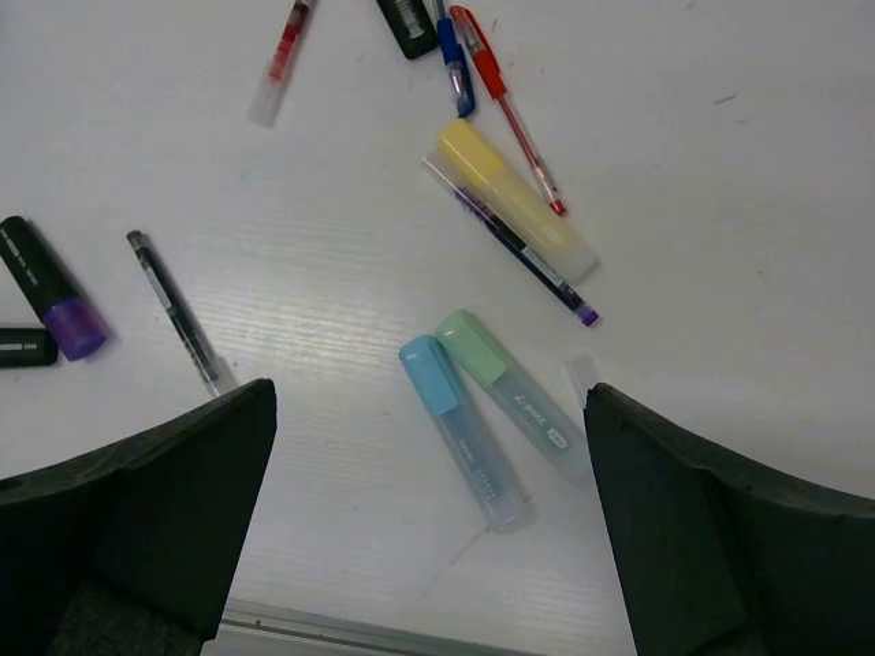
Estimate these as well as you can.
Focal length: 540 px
- how far do I still have to push forward to be even with the red pen at <542, 174>
(Unit: centimeters) Number only.
= 19.4
- How far to the left or right of where the gripper is pointing is the red pen at <542, 174>, in centimeters? Number only. Count left as positive.
= -6.0
- Estimate the left/right move needed to align the gripper with the highlighter at <490, 176>. (Unit: centimeters) Number only. Positive means left.
= -2.8
